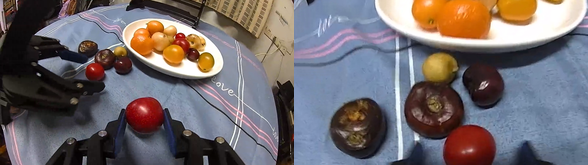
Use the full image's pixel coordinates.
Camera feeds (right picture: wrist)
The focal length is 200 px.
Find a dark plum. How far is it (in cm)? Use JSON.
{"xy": [483, 85], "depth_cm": 13.9}
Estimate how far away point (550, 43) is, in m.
0.183
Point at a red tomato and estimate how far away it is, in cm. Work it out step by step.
Position in the image: (469, 150)
Edge pixels: (444, 142), (494, 158)
Size in pixels = √((494 − 444)² + (158 − 142)²) = 52 px
Real size ≈ 3.0 cm
Distance = focal length × real size ÷ size in pixels = 200 × 3.0 ÷ 52 = 11.5 cm
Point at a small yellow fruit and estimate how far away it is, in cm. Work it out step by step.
Position in the image: (439, 67)
Edge pixels: (421, 66), (458, 68)
Size in pixels = √((458 − 421)² + (68 − 66)²) = 37 px
Real size ≈ 2.9 cm
Distance = focal length × real size ÷ size in pixels = 200 × 2.9 ÷ 37 = 15.7 cm
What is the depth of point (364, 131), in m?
0.119
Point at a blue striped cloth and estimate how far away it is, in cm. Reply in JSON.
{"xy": [568, 88], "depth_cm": 15.7}
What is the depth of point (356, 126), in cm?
11.8
